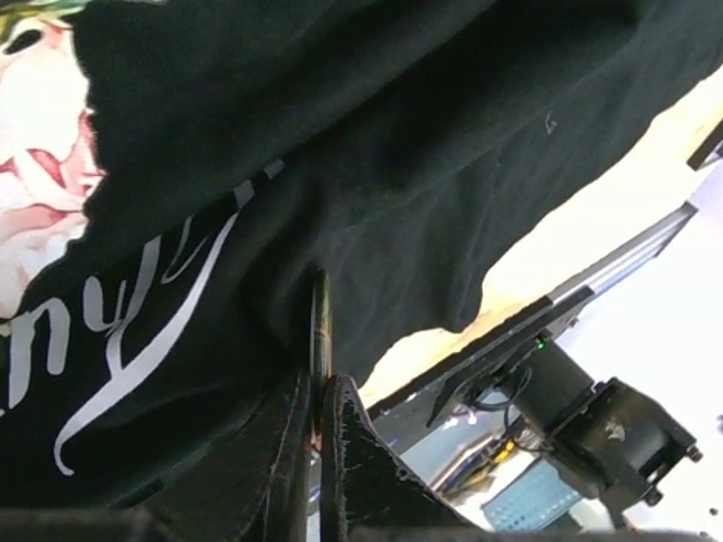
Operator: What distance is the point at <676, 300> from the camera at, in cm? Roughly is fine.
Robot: 77 cm
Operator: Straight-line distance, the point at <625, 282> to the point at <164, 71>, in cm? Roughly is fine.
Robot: 78 cm
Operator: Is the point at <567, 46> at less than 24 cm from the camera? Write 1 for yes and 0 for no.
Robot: 1
